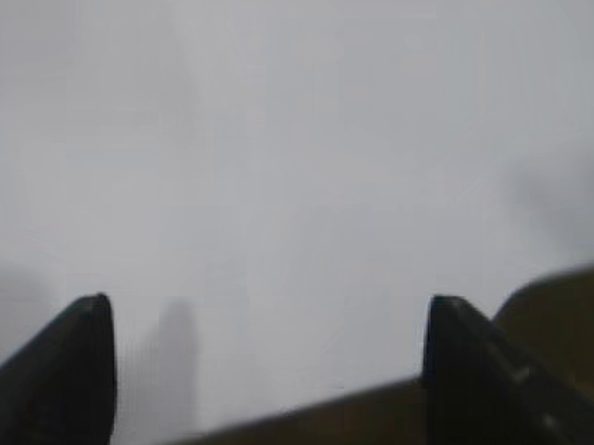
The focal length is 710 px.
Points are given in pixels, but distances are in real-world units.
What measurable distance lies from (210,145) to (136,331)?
8.5 centimetres

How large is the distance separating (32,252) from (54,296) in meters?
0.021

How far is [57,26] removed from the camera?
0.320 meters

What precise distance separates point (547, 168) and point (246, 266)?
0.454 feet

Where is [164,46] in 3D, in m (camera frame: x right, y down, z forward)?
(-0.062, -0.081, 0.321)

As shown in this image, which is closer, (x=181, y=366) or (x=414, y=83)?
(x=181, y=366)

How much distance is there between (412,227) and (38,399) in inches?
9.02

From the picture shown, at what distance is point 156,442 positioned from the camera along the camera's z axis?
25.7 centimetres

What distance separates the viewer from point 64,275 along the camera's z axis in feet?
0.909

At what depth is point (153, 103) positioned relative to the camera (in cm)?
31.0

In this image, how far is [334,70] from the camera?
32.6cm

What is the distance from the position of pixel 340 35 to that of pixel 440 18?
5.0 cm

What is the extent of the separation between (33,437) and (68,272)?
0.203 meters

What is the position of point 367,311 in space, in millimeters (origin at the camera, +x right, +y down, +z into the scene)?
(27, 34, 285)

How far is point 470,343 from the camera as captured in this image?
102mm

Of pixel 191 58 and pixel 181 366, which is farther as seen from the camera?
pixel 191 58

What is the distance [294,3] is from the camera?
0.337 meters

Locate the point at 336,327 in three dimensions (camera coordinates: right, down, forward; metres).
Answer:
(0.015, 0.040, 0.281)

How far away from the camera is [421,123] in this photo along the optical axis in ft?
1.048

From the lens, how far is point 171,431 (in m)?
0.260
